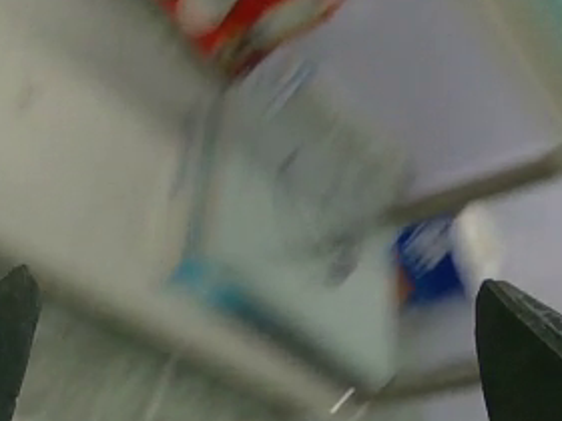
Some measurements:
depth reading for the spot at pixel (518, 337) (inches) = 4.8
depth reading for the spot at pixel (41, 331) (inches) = 20.6
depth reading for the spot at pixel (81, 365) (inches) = 21.3
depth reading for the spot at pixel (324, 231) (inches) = 25.9
